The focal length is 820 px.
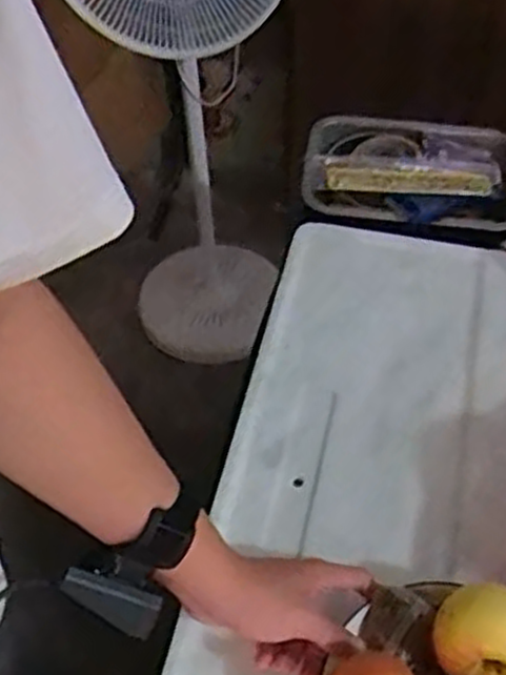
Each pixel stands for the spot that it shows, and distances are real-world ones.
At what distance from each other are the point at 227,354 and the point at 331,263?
86.4 cm

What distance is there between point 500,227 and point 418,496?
0.344m

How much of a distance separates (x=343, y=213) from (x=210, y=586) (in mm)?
505

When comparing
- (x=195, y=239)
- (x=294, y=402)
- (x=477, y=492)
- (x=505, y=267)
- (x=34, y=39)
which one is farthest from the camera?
(x=195, y=239)

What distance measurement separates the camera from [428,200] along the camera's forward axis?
932mm

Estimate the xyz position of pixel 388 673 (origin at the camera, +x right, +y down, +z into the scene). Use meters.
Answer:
(0.088, 0.219, 0.514)

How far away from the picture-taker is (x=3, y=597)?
518mm

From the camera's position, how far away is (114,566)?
511mm

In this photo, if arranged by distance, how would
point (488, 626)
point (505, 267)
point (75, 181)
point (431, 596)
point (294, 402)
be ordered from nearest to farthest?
1. point (75, 181)
2. point (488, 626)
3. point (431, 596)
4. point (294, 402)
5. point (505, 267)

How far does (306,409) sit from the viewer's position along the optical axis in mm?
759

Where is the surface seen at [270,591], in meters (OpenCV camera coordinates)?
(0.012, 0.175, 0.552)

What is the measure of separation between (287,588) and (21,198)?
336mm

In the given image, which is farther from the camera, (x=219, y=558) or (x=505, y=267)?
(x=505, y=267)

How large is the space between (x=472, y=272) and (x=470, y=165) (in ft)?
0.619

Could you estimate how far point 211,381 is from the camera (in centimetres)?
167.7

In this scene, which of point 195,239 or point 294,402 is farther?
point 195,239

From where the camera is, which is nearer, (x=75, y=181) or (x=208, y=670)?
(x=75, y=181)

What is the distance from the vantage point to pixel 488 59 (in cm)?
138.2

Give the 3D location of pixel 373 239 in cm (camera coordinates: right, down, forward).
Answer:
(13.4, -10.7, 90.2)

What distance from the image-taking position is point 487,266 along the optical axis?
85.9 cm

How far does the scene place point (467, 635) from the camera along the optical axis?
0.534m

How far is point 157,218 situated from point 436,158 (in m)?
1.003

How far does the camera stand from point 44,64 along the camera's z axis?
1.070 ft
